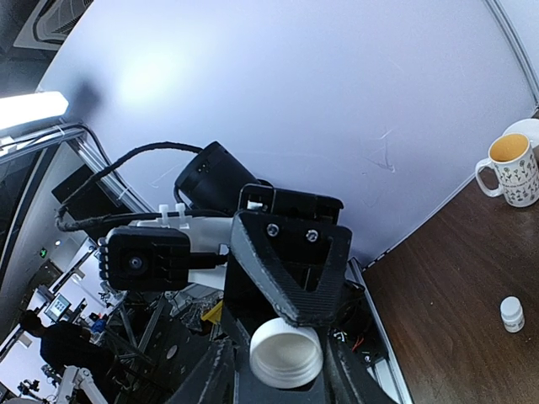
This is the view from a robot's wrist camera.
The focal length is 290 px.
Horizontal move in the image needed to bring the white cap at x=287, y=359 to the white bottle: right.
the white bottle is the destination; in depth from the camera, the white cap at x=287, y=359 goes farther
